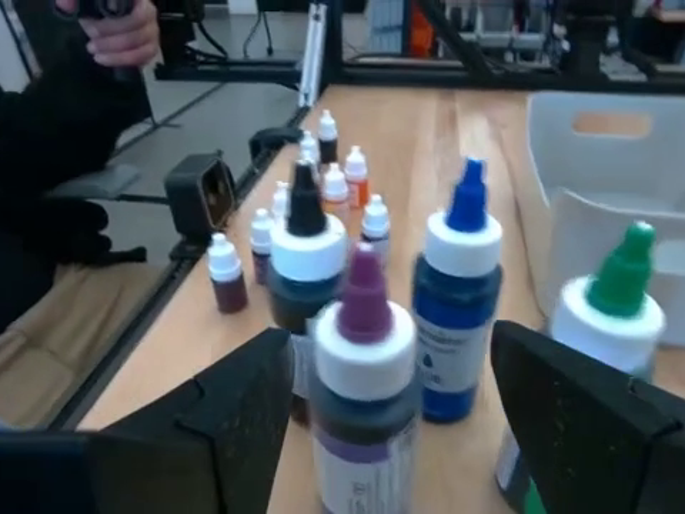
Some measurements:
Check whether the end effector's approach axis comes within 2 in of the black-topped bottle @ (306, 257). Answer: yes
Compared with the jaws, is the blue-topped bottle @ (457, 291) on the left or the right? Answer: right
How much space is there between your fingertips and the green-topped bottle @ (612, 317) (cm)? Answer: 6.4
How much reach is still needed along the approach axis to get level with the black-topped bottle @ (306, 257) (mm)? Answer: 56
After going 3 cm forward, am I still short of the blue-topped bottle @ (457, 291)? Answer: yes
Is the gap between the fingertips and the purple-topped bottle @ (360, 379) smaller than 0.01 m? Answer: no
